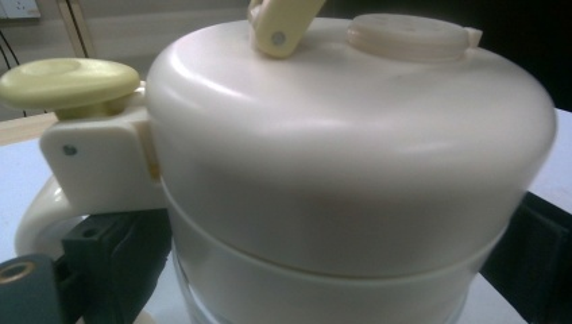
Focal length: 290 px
the lid seen at (351,135)/the point at (103,42) closer to camera = The lid seen at (351,135).
lens-to-point at (136,223) distance = 6 cm.
more distant of the point at (391,267) / the point at (24,154) = The point at (24,154).
